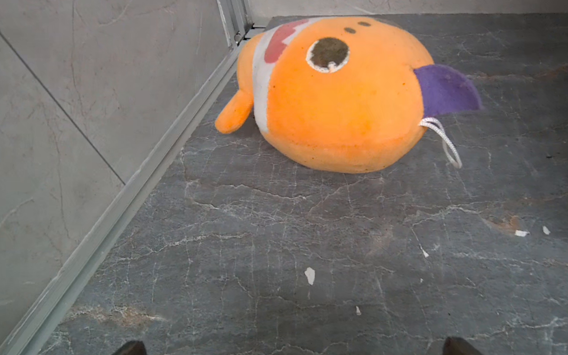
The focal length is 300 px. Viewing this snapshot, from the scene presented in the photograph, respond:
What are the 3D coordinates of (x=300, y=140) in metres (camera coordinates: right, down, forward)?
(0.010, -0.020, 0.177)

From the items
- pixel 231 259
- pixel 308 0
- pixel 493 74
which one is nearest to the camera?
pixel 231 259

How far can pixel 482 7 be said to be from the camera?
352 millimetres

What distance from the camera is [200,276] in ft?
0.653

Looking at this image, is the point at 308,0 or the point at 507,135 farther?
the point at 308,0

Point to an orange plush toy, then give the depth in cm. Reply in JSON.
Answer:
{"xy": [339, 109], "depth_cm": 16.2}

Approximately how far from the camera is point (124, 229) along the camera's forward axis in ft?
0.780

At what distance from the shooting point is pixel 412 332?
0.509 ft

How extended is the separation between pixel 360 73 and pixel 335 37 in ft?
0.089

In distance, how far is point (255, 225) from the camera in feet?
0.707

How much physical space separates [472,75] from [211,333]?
29.5 centimetres

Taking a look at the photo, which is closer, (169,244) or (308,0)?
(169,244)

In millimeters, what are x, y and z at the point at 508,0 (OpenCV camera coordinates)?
(252, -185, 339)

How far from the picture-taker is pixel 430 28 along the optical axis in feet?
1.127

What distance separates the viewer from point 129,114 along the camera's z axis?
32.1 centimetres

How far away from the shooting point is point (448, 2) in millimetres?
363

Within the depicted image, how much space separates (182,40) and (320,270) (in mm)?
317
